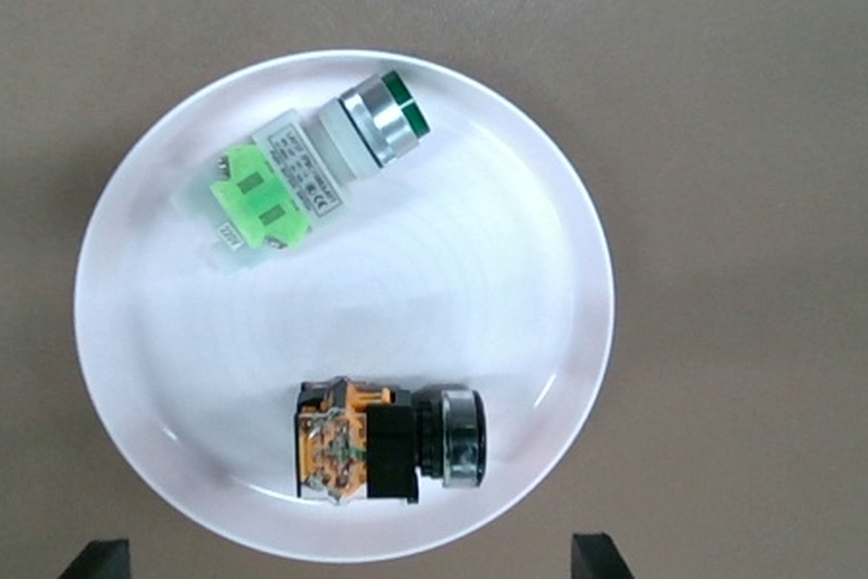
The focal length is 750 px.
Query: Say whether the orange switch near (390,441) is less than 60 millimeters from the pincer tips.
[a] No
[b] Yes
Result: [a] No
